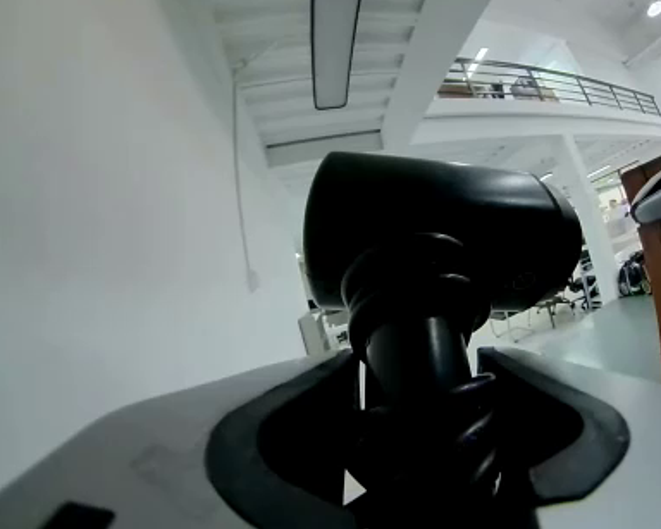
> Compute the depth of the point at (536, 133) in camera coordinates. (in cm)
That's 217.1 centimetres.
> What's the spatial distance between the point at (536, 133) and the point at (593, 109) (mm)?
About 1548 millimetres, straight-line.
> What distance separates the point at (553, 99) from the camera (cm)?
That's 245.2 centimetres.
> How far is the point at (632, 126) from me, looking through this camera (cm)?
I'd estimate 211.6 centimetres.
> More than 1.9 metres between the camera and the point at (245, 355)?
no
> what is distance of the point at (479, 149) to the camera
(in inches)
That's 116.8 inches.
